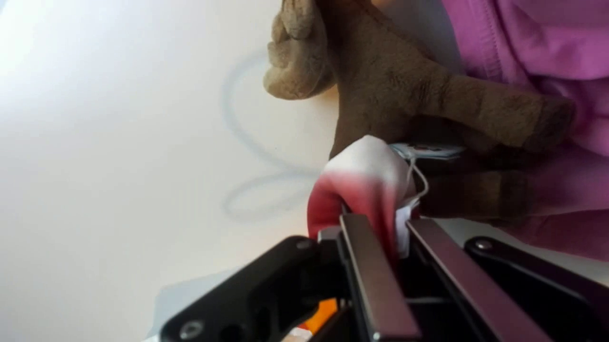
The camera is separated from the red-and-white fabric toy at <366, 164> by 15.4 centimeters.
The white tabletop at <142, 142> is at a depth of 31.8 centimeters.
Depth comparison of the spot at <350, 265> and the spot at <247, 70>: the farther is the spot at <247, 70>.
The range offset of the spot at <184, 268> beyond the spot at <360, 66> is 14.4 centimeters.
